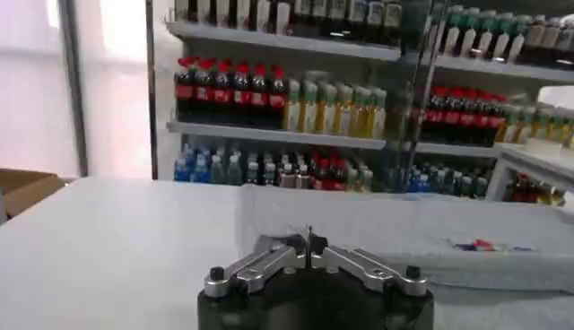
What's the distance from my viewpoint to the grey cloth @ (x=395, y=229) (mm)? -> approx. 389 millimetres
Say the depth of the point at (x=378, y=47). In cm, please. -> approx. 113.4 centimetres
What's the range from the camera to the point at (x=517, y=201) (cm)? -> approx. 139.5 centimetres
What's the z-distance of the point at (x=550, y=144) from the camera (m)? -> approx. 1.017 metres
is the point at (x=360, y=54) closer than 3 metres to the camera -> yes
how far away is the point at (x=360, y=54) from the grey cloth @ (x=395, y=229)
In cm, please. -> approx. 91.9 centimetres
